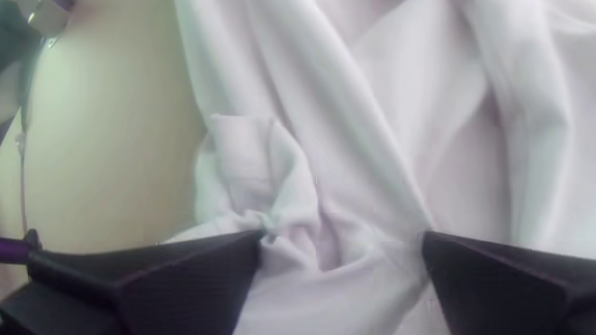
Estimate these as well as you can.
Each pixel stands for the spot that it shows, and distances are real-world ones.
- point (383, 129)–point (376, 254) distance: 2 inches
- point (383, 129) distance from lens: 4 inches
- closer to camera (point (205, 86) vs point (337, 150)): point (337, 150)
